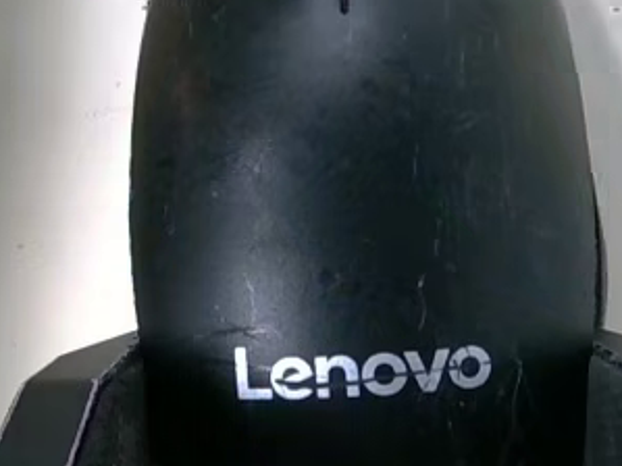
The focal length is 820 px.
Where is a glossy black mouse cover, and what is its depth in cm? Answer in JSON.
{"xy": [363, 217], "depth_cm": 8.4}
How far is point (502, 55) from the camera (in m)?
0.092
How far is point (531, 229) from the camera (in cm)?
8.6
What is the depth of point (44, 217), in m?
0.127
